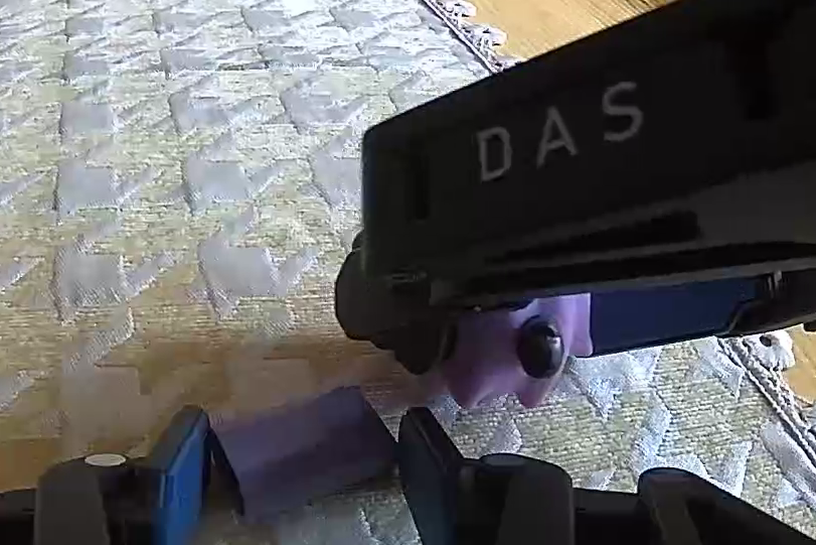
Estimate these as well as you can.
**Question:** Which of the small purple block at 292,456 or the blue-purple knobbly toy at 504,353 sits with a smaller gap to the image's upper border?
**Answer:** The blue-purple knobbly toy.

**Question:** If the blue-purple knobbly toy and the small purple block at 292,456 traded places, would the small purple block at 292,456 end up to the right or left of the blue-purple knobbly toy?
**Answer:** Right.

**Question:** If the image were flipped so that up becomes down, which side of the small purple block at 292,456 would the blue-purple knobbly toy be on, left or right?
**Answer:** Right.

